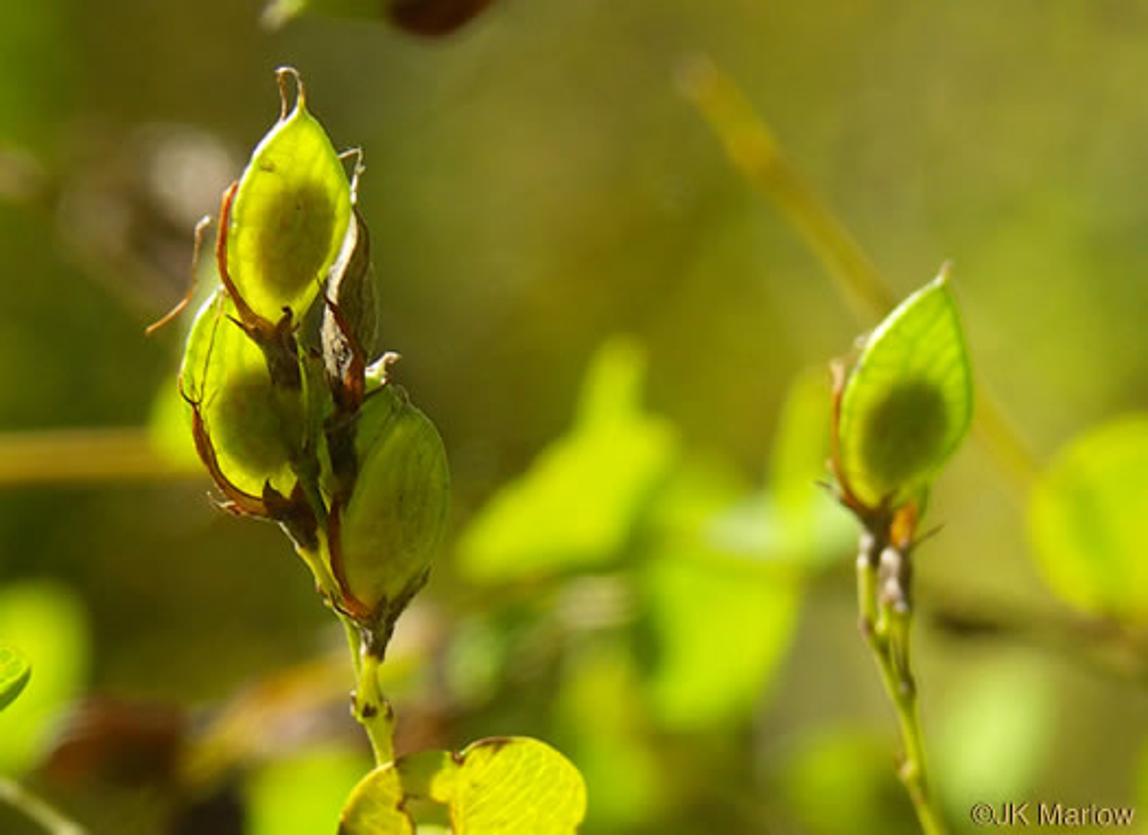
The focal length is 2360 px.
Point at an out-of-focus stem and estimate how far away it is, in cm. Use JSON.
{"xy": [829, 237], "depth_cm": 9.4}
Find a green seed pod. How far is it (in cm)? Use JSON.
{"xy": [287, 217], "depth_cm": 5.3}
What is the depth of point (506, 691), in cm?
10.4
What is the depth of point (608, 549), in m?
0.103
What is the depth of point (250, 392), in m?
0.053
